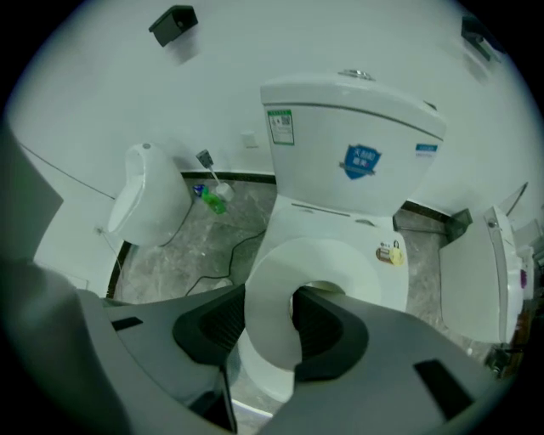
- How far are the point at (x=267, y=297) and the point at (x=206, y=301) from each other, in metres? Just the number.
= 0.040
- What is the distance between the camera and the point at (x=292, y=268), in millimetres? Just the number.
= 86
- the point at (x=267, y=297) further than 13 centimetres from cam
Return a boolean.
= false
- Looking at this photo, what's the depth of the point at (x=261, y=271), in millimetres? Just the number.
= 86
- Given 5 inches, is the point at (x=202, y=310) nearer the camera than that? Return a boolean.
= true
